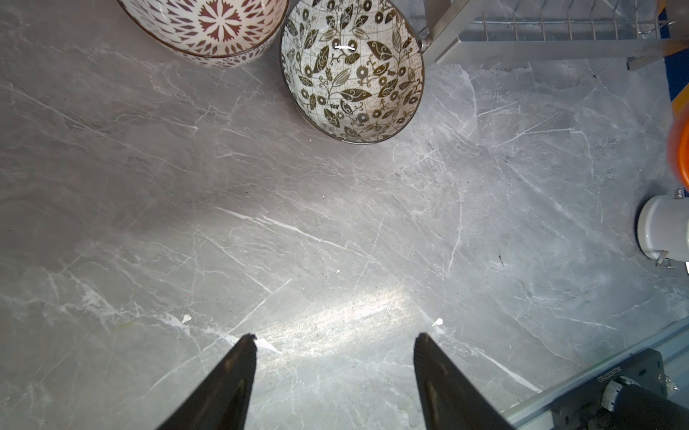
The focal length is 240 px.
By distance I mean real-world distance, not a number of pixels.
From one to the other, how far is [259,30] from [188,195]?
0.144 meters

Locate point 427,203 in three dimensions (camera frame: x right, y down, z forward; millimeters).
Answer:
(98, -8, 263)

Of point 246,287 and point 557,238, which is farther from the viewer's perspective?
point 557,238

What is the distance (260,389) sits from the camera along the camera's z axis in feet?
0.711

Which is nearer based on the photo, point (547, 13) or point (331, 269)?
point (331, 269)

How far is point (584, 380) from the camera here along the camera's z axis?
31.4 cm

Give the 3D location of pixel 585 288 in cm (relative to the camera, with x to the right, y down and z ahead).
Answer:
(32.9, 9.6, 31.9)

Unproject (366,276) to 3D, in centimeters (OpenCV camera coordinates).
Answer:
(3.0, 6.2, 24.3)

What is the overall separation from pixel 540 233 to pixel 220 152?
37.7 centimetres

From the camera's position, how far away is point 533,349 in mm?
295

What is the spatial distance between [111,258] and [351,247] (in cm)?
19.8

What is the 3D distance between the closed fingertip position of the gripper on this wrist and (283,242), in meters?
0.140

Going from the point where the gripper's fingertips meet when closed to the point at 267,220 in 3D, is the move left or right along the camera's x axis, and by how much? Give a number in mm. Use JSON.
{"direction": "left", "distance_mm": 64}

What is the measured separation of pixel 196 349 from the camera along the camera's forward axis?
205mm

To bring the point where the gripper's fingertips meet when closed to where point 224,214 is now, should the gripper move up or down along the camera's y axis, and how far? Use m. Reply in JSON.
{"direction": "up", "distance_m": 0.047}

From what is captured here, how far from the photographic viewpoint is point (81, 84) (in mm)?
189

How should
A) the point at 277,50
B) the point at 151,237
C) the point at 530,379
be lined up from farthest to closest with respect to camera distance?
the point at 530,379
the point at 277,50
the point at 151,237

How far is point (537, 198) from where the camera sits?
30.2 centimetres

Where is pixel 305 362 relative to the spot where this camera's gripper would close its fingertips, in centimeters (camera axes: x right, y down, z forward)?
(-2.9, 8.3, 13.2)

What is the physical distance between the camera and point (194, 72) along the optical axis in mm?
209

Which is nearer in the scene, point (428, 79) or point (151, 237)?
point (151, 237)

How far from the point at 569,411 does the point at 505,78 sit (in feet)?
1.296

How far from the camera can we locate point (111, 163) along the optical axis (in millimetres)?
193

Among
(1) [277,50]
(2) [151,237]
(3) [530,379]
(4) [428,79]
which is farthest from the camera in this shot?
(3) [530,379]

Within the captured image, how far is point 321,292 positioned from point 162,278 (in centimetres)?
13.5

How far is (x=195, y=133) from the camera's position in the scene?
208 millimetres

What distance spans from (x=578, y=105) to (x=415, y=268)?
314mm
